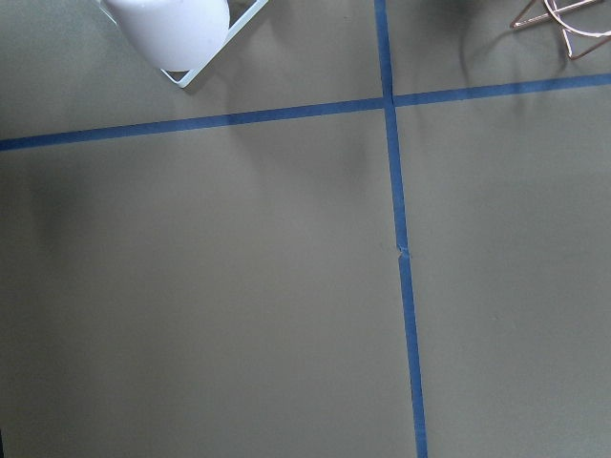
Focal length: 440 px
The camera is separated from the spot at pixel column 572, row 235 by 39.5 cm.
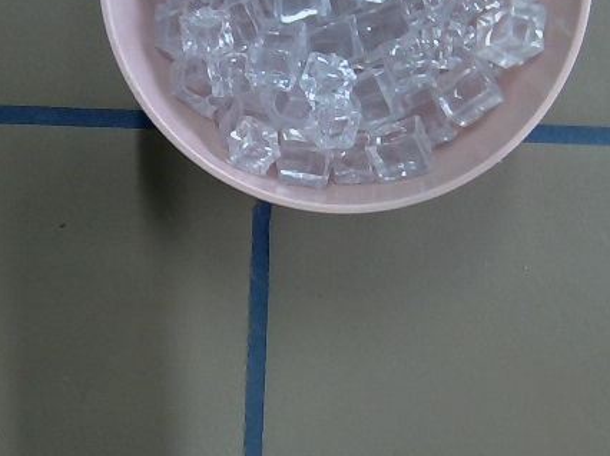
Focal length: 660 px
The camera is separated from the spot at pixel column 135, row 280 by 35.8 cm.
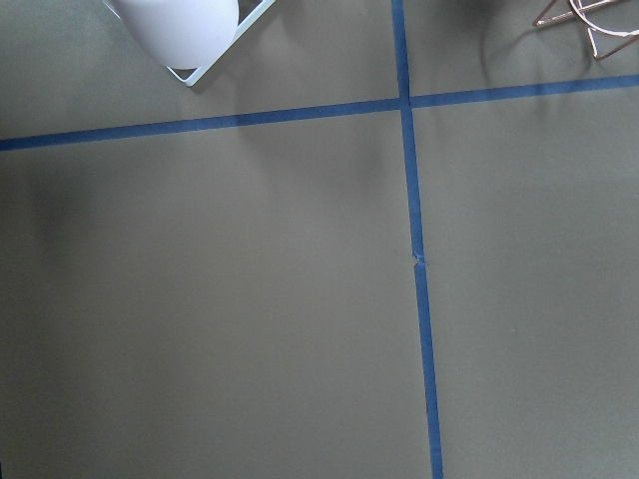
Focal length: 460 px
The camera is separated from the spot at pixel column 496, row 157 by 39.5 cm.
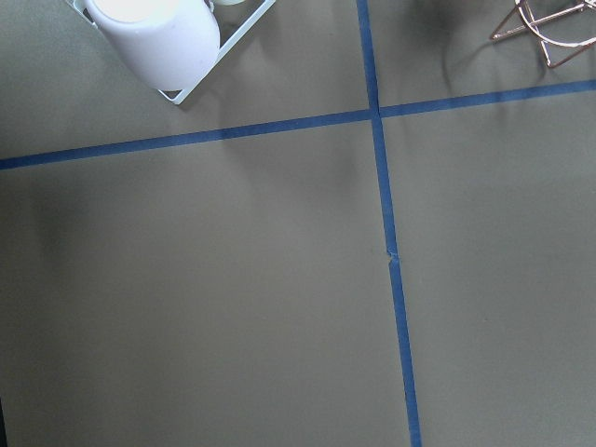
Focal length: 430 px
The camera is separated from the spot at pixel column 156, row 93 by 40.8 cm.
